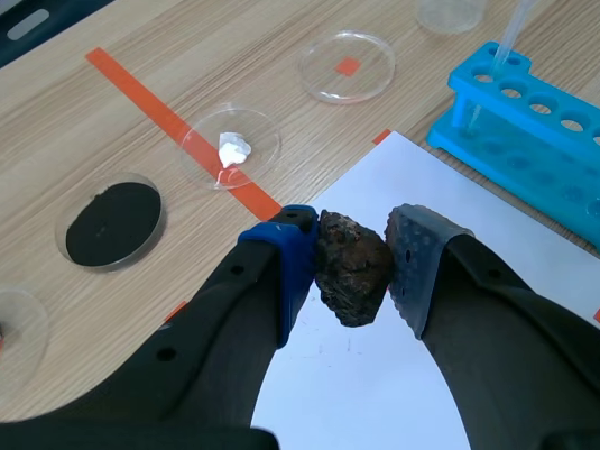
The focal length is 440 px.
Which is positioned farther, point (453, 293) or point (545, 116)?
point (545, 116)

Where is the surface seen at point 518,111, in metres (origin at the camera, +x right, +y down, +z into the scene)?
(0.141, -0.073, 0.279)

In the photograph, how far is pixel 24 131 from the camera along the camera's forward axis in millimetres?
437

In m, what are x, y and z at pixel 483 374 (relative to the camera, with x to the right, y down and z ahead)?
(0.041, 0.033, 0.097)

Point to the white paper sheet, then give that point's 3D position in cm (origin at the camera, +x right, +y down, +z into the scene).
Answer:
(369, 396), at (4.3, 10.7, 27.1)

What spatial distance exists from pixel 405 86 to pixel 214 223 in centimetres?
21.3

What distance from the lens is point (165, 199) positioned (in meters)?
0.372

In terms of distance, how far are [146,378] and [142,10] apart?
546mm

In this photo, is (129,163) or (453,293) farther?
(129,163)

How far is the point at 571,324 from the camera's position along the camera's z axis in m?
0.079

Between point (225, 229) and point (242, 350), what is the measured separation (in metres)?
0.259

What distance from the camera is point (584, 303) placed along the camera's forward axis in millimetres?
281

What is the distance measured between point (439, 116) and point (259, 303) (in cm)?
32.5

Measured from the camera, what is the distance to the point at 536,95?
28.5 cm

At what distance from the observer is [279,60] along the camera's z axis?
1.449ft

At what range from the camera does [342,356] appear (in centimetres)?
28.6

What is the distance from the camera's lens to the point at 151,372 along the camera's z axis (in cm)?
7.3

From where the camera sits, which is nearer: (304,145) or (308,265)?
(308,265)
